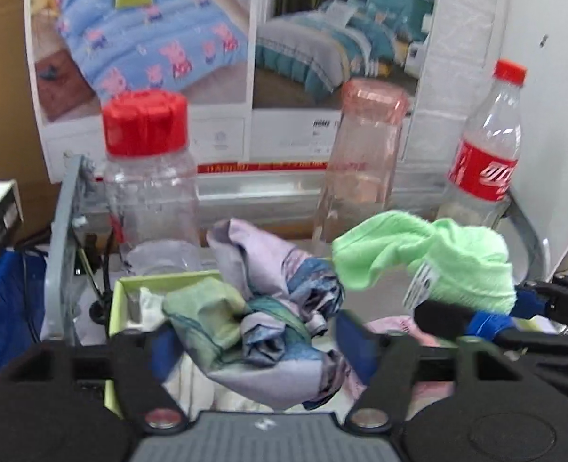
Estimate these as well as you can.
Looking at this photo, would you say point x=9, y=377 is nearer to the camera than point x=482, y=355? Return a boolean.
true
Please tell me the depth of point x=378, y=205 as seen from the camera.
Looks like 279 mm.
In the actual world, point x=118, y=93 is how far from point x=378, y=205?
Just about 244 mm.
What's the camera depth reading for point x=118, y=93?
Close to 268 mm.
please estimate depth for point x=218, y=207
The depth is 296 mm.
